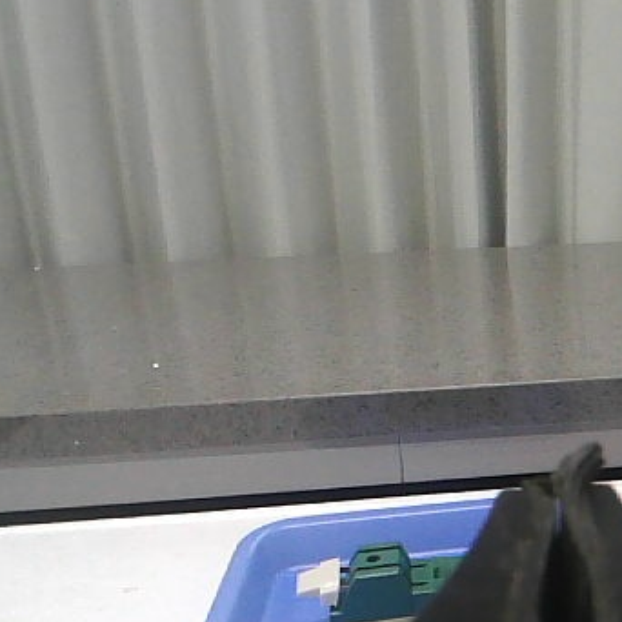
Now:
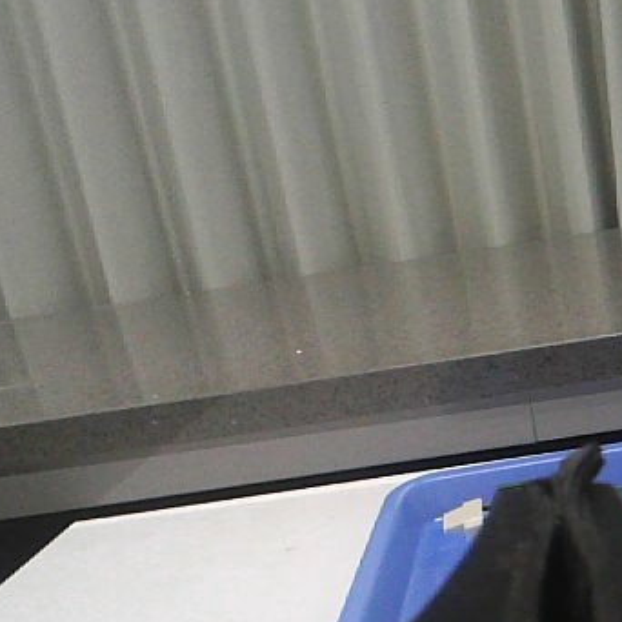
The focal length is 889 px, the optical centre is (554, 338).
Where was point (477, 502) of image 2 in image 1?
[334, 563]
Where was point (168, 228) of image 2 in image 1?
[19, 194]
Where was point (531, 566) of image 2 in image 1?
on the gripper
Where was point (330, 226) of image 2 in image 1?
[202, 210]
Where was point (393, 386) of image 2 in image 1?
[257, 418]
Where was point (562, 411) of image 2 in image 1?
[432, 455]
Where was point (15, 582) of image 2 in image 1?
out of view
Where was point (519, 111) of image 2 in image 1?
[414, 116]
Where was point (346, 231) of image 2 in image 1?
[219, 217]
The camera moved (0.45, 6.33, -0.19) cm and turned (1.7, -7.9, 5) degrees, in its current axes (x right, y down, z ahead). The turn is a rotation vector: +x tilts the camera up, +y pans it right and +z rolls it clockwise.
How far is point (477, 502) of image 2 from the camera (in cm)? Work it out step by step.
Match in image 1: (334, 563)
Lens distortion: small
Corrected for the turn = (334, 563) rotated by (-1.7, 7.9, -5) degrees = (480, 599)
Disparity in y = 599 - 502 = 97 px
Pixels from centre = 599 - 338 = 261 px
Depth = (focal length * move down - pixels from centre * move ahead) / disparity = (889 * 6.33 - 261 * (-0.19)) / 97 = (5627.37 - (-49.59)) / 97 = 5676.96 / 97 = 58.5 cm
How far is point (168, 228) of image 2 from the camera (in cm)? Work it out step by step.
Match in image 1: (19, 194)
Lens distortion: too large to triangulate
Depth ~ 137.6 cm
